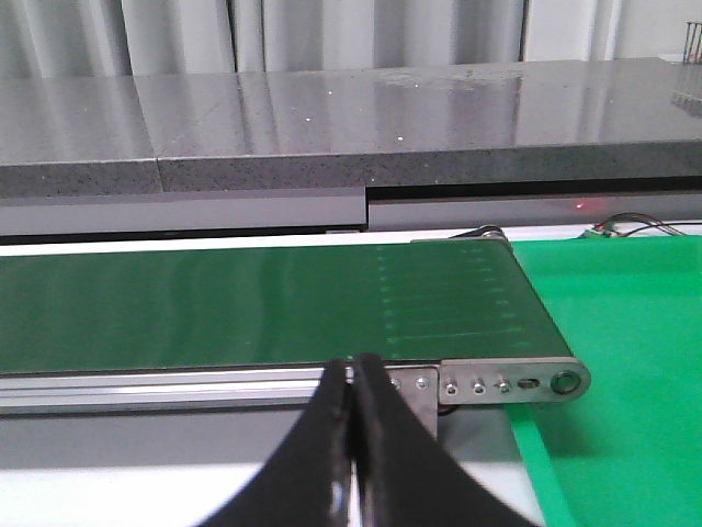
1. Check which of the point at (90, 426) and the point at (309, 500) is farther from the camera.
I think the point at (90, 426).
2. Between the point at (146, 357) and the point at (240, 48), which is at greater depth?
The farther one is the point at (240, 48).
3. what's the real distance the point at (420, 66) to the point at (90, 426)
101.5 cm or so.
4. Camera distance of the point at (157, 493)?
The depth is 31.1 cm.
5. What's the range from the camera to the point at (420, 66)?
I'd say 117.3 cm.
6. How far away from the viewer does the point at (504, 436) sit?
It's roughly 33.6 cm from the lens.
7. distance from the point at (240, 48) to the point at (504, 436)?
The distance is about 104.1 cm.
